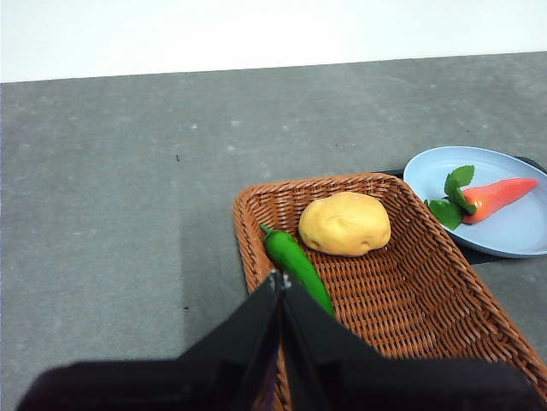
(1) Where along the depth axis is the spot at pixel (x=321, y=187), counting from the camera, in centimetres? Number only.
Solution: 42.0
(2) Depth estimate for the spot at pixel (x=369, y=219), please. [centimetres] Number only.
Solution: 36.8
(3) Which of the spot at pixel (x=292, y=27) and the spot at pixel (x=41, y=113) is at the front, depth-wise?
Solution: spot at pixel (x=41, y=113)
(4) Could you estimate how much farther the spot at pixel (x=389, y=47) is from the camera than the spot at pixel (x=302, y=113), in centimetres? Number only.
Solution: 16.3
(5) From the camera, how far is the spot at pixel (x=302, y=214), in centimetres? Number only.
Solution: 39.4
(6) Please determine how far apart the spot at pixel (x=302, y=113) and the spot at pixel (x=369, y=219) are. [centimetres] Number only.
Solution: 33.1
